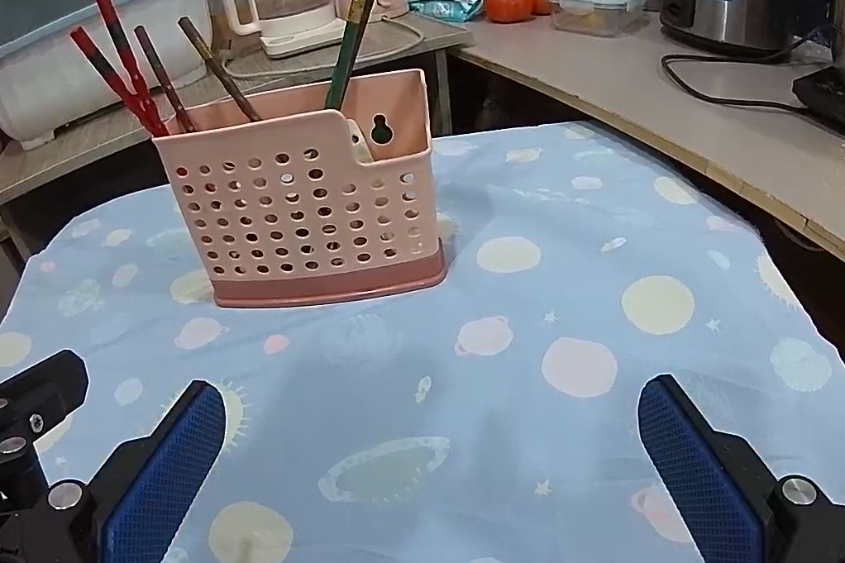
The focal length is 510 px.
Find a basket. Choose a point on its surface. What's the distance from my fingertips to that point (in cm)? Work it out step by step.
Where the fingertips would meet: at (438, 385), depth: about 12.9 cm
Basket: at (289, 222), depth: about 34.1 cm
Forward = object depth - fingertip depth = 34.1 - 12.9 = 21.2 cm
Right of the fingertips: about -9.9 cm
Down from the fingertips: about -5.1 cm
Total distance = sqrt(forward^2 + right^2 + down^2) = sqrt(21.2^2 + (-9.9)^2 + (-5.1)^2) = 23.9 cm
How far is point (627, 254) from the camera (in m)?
0.383
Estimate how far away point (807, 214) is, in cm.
35.4
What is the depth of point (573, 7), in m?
0.767
